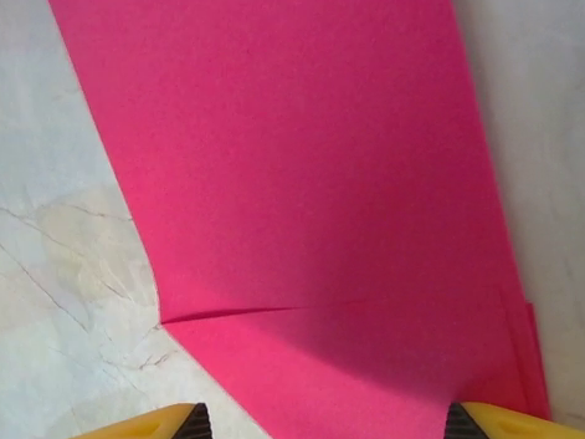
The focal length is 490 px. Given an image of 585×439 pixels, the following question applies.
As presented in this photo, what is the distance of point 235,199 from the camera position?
11.0 cm

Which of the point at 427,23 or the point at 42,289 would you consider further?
the point at 42,289

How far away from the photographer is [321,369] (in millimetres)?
106

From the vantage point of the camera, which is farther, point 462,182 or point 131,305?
point 131,305

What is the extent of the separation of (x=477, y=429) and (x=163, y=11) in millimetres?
103

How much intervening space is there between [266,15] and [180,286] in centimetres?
7.0

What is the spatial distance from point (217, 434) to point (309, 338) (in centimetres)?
5.1

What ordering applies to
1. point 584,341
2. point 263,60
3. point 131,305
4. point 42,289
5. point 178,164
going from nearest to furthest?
point 584,341 → point 263,60 → point 178,164 → point 131,305 → point 42,289

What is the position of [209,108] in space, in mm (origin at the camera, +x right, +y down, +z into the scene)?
(-18, -24, 108)

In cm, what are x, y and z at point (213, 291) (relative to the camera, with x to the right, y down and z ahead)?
(-2.0, 1.8, 12.2)

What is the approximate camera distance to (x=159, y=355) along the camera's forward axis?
143 millimetres

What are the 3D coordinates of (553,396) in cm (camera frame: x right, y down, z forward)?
(4.4, 3.0, 7.9)

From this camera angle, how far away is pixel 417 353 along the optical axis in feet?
0.30

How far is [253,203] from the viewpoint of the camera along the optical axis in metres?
0.11

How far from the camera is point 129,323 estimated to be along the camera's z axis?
0.485 feet

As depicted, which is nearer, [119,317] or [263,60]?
[263,60]

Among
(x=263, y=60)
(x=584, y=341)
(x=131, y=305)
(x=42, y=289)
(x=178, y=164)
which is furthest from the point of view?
(x=42, y=289)

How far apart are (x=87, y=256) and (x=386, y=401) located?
10.3 cm

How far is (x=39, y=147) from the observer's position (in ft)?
0.51

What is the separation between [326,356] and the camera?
105 millimetres

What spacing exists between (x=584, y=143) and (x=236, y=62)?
6.6 cm

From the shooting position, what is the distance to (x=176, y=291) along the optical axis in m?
0.13

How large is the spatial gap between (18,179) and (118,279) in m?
0.06
